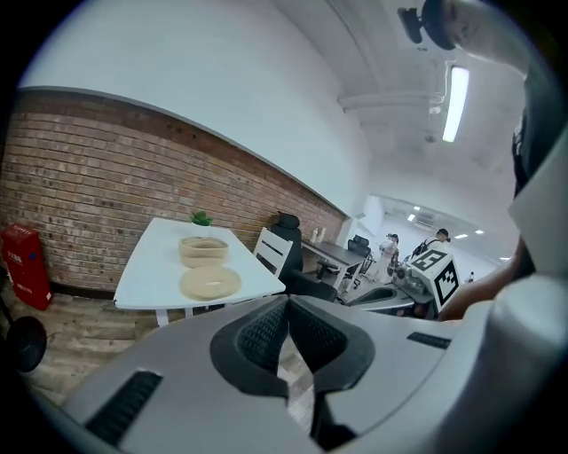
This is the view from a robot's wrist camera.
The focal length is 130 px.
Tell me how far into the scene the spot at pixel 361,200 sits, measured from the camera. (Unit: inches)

110.8 inches

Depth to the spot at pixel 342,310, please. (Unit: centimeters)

7.9 centimeters

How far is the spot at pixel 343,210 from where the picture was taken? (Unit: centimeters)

241.0 centimeters

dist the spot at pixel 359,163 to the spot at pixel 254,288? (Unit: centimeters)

293.6 centimeters

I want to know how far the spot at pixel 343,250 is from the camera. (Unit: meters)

2.210 meters

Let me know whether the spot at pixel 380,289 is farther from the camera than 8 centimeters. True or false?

true

